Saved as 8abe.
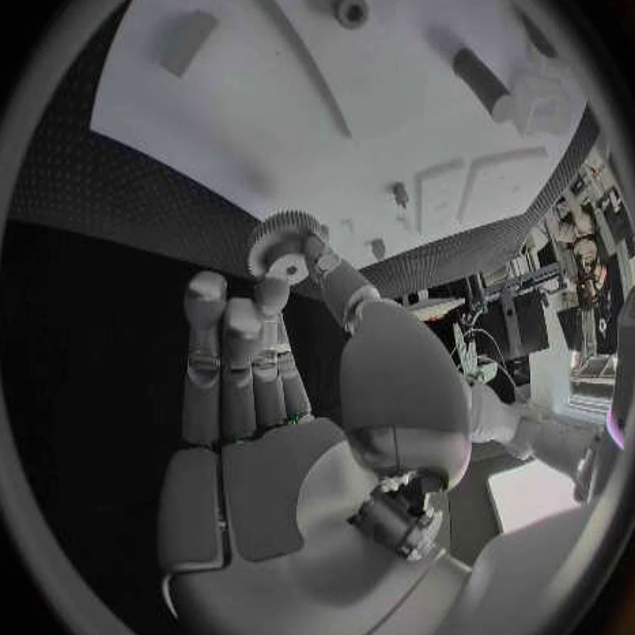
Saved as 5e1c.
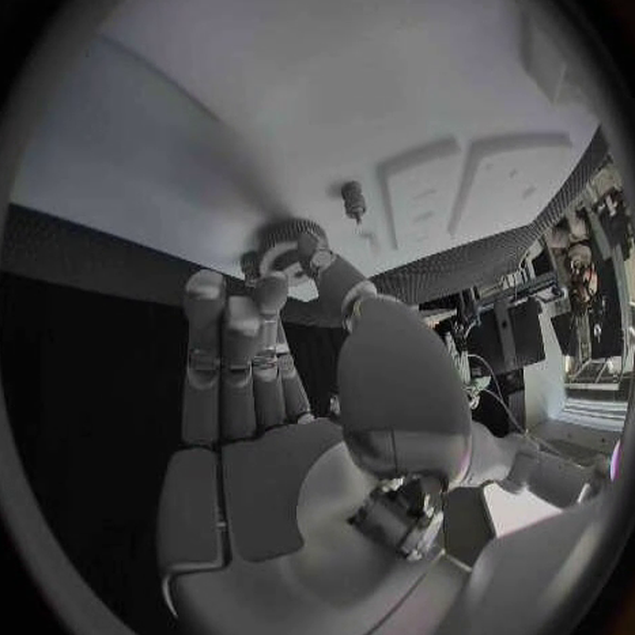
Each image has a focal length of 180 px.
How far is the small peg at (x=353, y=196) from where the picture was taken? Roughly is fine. 0.10 m.
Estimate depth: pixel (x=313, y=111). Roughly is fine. 0.06 m.
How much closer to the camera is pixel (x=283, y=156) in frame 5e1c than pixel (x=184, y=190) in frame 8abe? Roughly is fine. 0.04 m.
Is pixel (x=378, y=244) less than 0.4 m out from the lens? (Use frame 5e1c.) Yes.
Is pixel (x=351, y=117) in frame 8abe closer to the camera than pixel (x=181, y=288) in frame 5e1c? Yes.
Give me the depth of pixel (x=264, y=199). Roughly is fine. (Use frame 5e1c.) 0.10 m.
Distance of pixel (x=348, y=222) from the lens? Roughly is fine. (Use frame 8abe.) 0.21 m.
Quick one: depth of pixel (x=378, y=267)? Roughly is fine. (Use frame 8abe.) 0.37 m.
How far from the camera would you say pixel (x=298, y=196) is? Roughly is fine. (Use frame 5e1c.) 0.11 m.
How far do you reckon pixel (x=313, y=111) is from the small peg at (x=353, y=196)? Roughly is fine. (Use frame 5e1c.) 0.05 m.
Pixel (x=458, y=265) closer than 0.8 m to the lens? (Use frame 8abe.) Yes.
